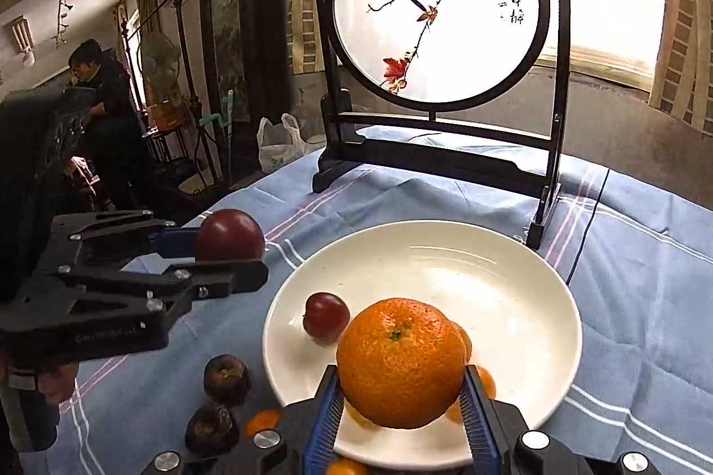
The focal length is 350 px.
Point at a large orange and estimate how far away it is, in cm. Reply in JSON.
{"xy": [401, 362], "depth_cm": 10.0}
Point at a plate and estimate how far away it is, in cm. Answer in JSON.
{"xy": [513, 286], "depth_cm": 31.2}
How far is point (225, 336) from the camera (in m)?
0.301
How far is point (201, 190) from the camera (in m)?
2.014
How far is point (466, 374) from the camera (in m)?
0.109
